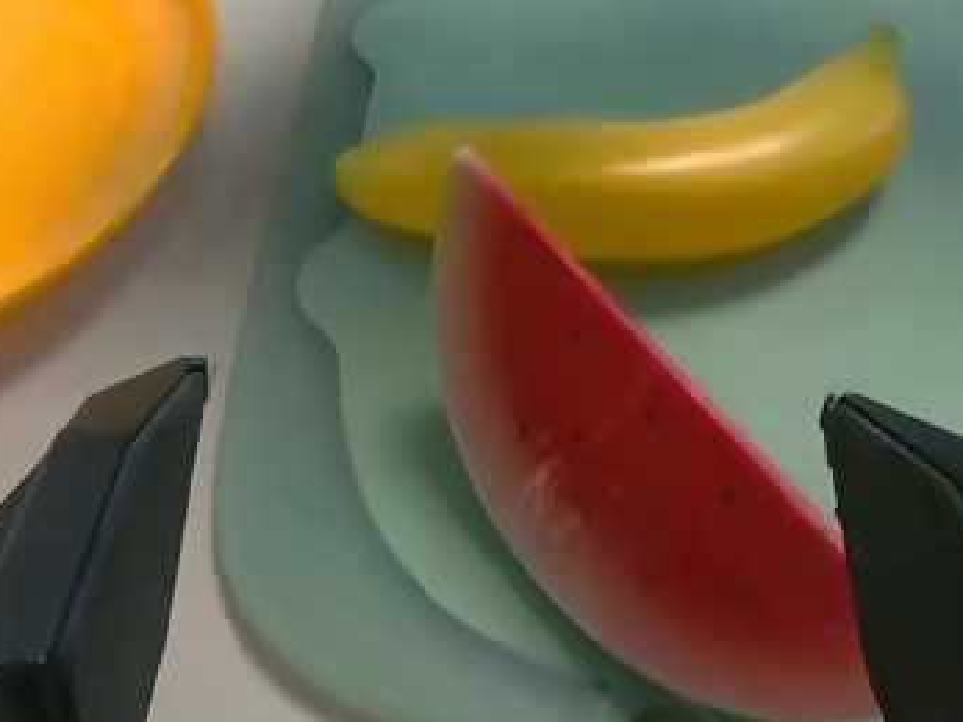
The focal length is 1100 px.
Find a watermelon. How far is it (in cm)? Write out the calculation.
Location: (631, 498)
Opposite edges: (434, 292), (841, 718)
Span in the image = sqrt((841 - 434)^2 + (718 - 292)^2) = 589 px
Actual span: about 9.5 cm
Depth = focal length * actual span / span in the image = 1100 * 9.5 / 589 = 17.7 cm
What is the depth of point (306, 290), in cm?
26.0
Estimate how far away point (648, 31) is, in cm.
30.1
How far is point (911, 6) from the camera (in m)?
0.29
